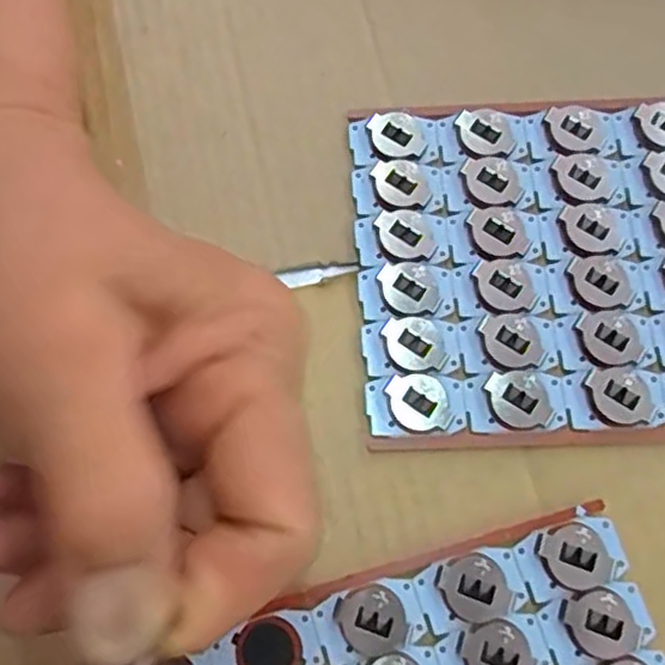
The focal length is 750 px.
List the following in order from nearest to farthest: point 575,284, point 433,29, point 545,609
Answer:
point 545,609, point 575,284, point 433,29

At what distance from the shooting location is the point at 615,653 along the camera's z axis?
216 millimetres

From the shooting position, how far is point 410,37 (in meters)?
0.268

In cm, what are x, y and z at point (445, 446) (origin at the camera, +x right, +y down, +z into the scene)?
(3.3, 3.3, 23.1)

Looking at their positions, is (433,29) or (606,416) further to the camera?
(433,29)

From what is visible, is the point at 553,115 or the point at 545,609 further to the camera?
the point at 553,115

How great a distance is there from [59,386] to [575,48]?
0.735 feet

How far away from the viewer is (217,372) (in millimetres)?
155

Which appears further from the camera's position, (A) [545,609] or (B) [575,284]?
(B) [575,284]

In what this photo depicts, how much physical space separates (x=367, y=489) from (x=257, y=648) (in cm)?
5.4

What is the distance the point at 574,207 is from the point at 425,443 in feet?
0.302

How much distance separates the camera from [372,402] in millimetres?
233

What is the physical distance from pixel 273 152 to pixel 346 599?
0.145 meters

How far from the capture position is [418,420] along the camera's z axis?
23.0 centimetres

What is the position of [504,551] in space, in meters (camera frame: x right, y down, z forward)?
(0.048, 0.062, 0.223)

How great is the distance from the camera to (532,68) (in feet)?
0.870

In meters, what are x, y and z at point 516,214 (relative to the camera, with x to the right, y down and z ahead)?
(0.059, -0.040, 0.248)

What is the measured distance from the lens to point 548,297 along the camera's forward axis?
0.245m

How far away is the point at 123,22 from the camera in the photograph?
0.859 ft

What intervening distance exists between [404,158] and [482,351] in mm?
69

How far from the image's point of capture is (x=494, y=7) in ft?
0.889

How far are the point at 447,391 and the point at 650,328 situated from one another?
6.7cm

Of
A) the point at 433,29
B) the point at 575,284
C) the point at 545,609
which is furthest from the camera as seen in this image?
the point at 433,29
